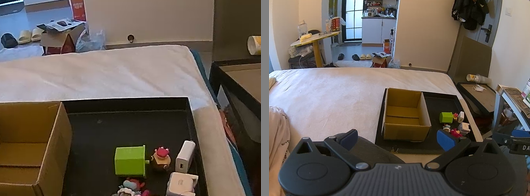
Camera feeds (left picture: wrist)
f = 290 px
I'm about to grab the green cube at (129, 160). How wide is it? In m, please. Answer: 0.052 meters
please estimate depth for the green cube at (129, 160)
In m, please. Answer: 0.438 meters
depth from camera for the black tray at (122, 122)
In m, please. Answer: 0.573 meters
